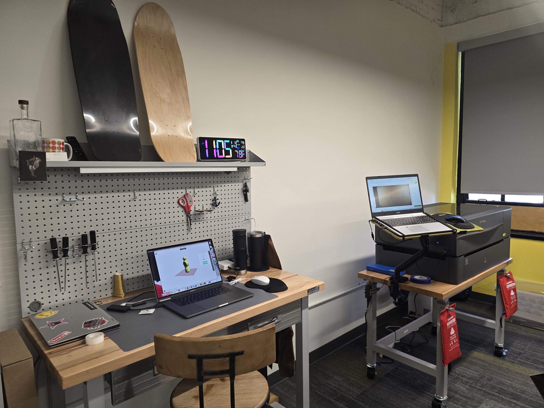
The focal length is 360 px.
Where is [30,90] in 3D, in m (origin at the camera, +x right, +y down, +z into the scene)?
(-0.99, -0.47, 1.46)

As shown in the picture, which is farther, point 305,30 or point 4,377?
point 305,30

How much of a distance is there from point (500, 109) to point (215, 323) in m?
3.70

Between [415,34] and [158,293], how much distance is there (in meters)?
3.46

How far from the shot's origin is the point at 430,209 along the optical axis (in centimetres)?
299

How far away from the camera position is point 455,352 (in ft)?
7.14

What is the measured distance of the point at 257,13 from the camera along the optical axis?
87.3 inches

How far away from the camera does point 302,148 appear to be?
2547mm

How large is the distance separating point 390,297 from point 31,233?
3.09 metres

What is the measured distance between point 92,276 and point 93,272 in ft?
0.06

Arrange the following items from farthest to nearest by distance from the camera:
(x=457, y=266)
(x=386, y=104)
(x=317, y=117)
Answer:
(x=386, y=104) > (x=317, y=117) > (x=457, y=266)

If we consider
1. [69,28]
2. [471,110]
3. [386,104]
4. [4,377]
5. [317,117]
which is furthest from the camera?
[471,110]

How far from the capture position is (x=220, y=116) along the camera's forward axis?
2.08 metres

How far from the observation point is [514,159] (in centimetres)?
357

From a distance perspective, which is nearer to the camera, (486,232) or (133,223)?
(133,223)

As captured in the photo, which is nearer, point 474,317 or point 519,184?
point 474,317

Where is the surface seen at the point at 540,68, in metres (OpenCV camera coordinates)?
(2.55, -1.29, 3.37)

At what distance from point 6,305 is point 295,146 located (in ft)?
5.96

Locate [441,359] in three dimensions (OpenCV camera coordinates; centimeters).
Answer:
(102, 94, 214)

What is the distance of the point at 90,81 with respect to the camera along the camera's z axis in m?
1.54

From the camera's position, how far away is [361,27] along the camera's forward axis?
2953 millimetres

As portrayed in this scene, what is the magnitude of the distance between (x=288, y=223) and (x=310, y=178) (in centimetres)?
39

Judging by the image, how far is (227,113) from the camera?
211 centimetres
